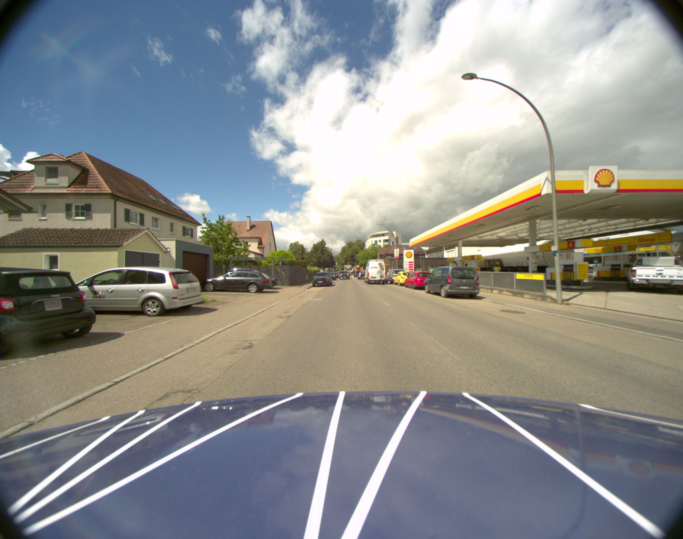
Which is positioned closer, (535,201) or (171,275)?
(171,275)

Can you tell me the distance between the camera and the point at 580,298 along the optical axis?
11.9 meters

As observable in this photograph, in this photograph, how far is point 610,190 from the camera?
10968 millimetres

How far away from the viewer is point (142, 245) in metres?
12.8

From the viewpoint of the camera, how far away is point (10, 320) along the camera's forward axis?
4130 millimetres

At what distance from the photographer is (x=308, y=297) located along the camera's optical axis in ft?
49.6

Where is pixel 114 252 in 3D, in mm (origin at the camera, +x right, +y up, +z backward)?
(-10812, 916, -11360)

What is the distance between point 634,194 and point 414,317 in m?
12.6

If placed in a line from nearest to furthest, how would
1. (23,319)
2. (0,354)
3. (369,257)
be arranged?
(0,354), (23,319), (369,257)

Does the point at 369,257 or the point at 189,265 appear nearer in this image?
the point at 189,265

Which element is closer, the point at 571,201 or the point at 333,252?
the point at 571,201

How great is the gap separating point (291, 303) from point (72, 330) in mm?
8446

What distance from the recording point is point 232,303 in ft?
38.7

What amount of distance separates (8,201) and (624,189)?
23804mm

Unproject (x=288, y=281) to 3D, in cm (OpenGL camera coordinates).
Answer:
(-514, -86, -2285)

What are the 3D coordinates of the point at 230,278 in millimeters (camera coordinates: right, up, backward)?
(-7891, -439, -16867)

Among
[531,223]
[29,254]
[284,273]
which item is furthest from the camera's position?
[284,273]

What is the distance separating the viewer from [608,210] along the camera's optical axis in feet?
48.7

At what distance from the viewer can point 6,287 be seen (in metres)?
4.19

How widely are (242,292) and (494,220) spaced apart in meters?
19.0

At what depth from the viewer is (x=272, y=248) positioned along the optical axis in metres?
44.4

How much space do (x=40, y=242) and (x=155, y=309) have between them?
9.99m

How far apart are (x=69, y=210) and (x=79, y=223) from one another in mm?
1227
